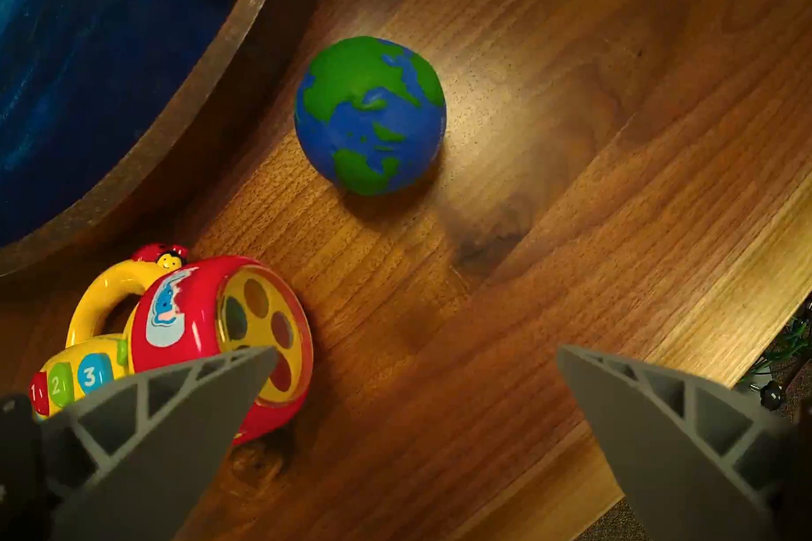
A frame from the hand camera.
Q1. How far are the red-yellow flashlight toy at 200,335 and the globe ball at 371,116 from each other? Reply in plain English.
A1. The 3D distance between the red-yellow flashlight toy at 200,335 and the globe ball at 371,116 comes to 9.7 cm.

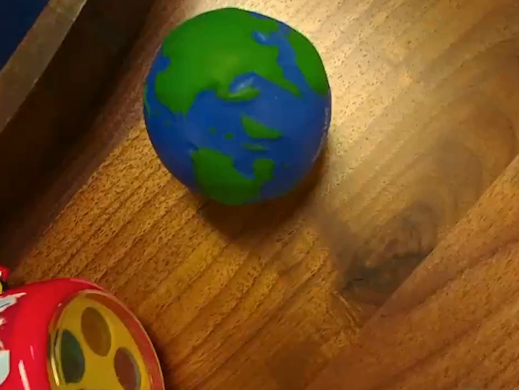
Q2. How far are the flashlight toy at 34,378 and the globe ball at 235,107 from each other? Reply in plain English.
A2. The 3D distance between the flashlight toy at 34,378 and the globe ball at 235,107 comes to 9.6 cm.

